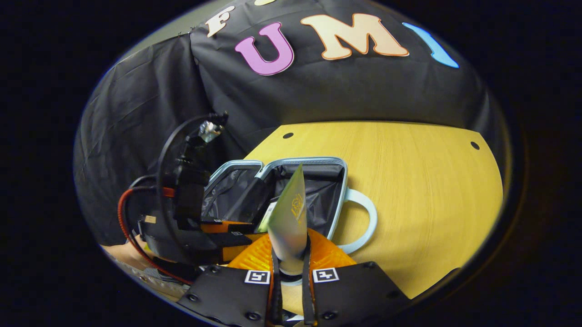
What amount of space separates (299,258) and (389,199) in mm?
295

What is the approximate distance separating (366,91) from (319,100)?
0.209m

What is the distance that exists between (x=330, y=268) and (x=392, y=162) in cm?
41.5

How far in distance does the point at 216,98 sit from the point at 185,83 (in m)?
0.247

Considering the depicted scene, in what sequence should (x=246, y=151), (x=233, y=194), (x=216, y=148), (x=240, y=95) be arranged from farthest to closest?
(x=246, y=151), (x=216, y=148), (x=240, y=95), (x=233, y=194)

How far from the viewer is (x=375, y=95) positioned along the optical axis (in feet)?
1.435

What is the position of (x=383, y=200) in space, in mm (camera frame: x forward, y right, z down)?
(283, 220, 90)

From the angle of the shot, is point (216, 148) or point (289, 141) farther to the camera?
point (216, 148)

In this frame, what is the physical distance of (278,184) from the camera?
42.7 cm

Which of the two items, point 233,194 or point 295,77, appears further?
point 295,77

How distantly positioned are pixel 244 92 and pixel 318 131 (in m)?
0.449

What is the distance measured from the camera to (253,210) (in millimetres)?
329

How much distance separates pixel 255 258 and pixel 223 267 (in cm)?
2.8

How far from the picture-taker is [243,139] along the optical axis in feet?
2.999

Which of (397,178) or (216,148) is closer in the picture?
(397,178)

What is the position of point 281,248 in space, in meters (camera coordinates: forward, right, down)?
(0.083, -0.006, 0.061)

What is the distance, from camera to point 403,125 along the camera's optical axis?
0.467 metres

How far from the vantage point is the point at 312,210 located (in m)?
0.328

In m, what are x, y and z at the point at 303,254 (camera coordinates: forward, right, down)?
(0.095, 0.010, 0.078)

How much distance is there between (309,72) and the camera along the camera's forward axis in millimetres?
465

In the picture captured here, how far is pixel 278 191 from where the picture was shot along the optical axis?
16.39 inches

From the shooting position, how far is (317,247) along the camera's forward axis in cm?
10.0

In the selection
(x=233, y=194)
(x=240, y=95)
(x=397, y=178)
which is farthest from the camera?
(x=240, y=95)
